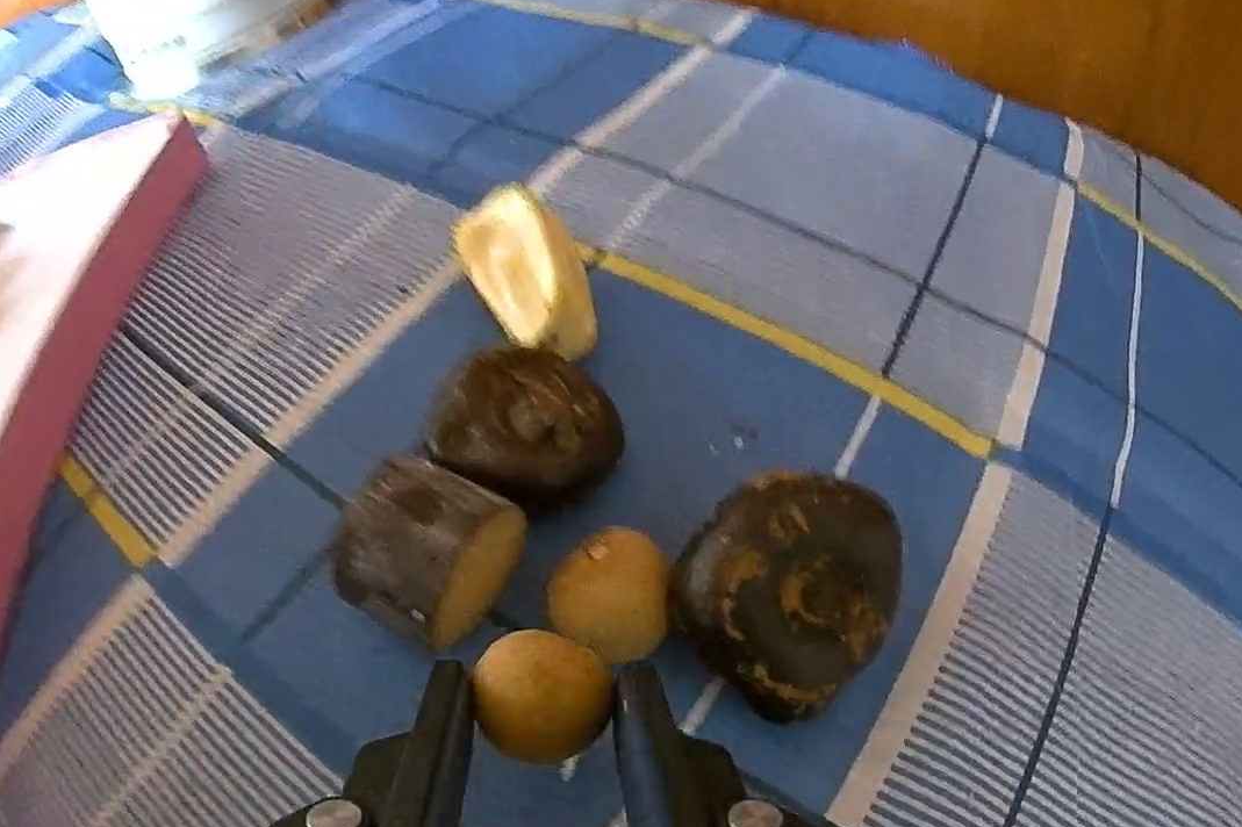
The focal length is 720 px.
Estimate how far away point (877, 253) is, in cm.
20.3
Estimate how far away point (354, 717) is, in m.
0.151
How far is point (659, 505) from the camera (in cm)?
17.1
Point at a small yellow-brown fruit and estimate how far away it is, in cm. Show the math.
Position in the image: (540, 690)
Edge pixels: (514, 758), (563, 636)
Size in pixels = sqrt((563 - 514)^2 + (758 - 636)^2) = 131 px
Actual size ≈ 2.2 cm
Distance from the camera = focal length * actual size / size in pixels = 720 * 2.2 / 131 = 12.1 cm
